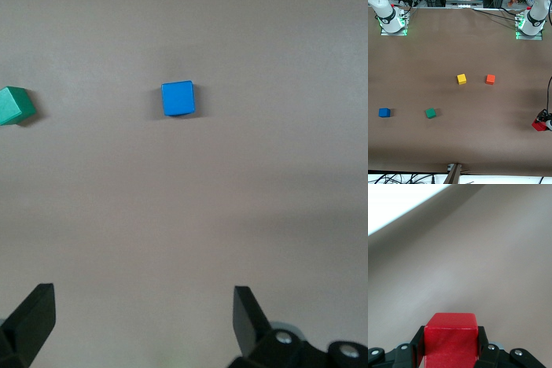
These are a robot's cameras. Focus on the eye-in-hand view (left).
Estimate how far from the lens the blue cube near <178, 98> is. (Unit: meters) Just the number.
0.481
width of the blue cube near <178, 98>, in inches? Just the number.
2.0
